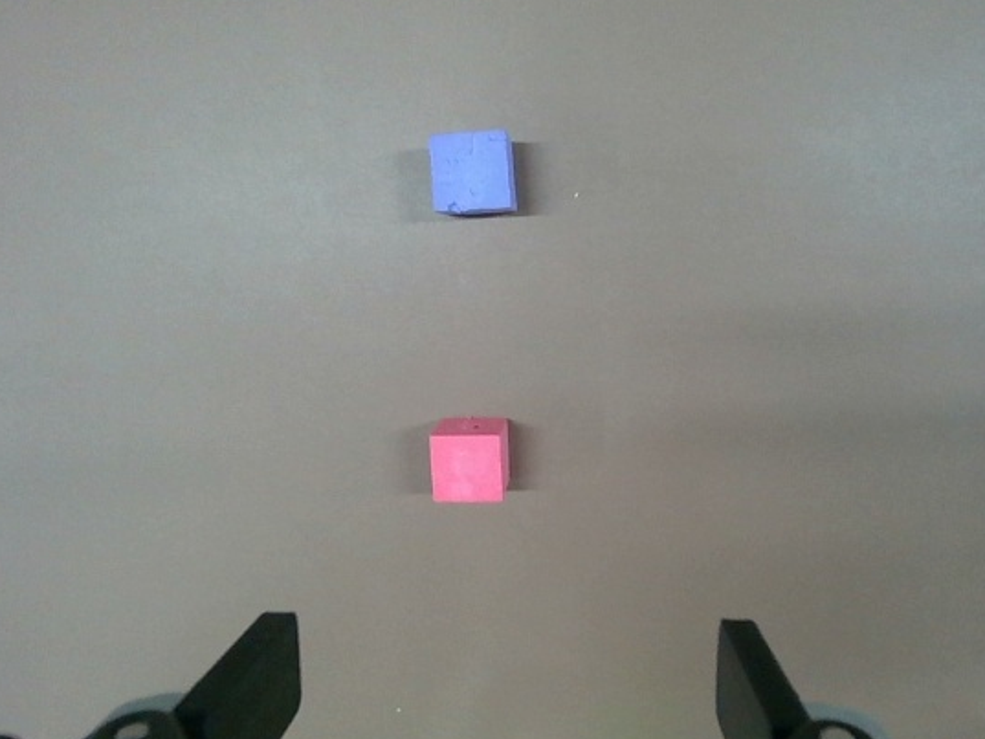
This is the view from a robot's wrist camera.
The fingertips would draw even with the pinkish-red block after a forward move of 433 mm.
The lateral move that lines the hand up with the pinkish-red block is 62 mm to the left.
